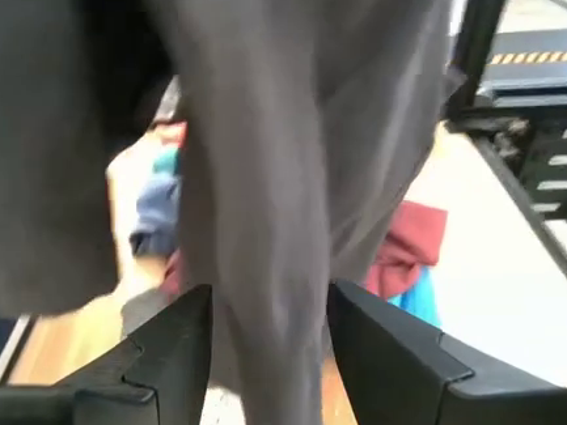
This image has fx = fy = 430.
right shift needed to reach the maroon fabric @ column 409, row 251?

Yes.

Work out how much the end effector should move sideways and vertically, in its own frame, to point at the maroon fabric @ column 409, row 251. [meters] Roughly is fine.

0.13 m right, 0.08 m down.

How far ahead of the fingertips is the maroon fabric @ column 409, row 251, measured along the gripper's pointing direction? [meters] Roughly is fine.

0.23 m.

